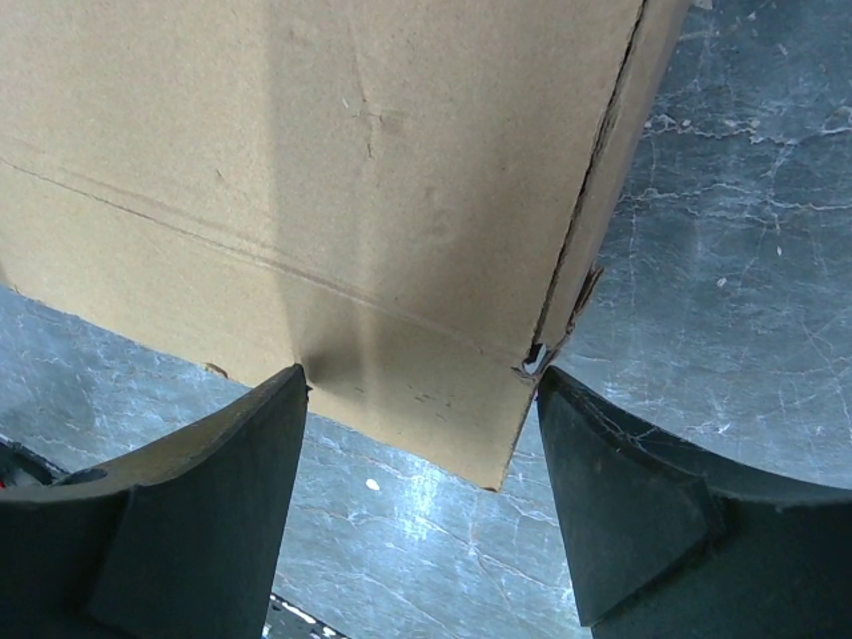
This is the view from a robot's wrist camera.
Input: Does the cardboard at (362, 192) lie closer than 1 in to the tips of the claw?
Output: no
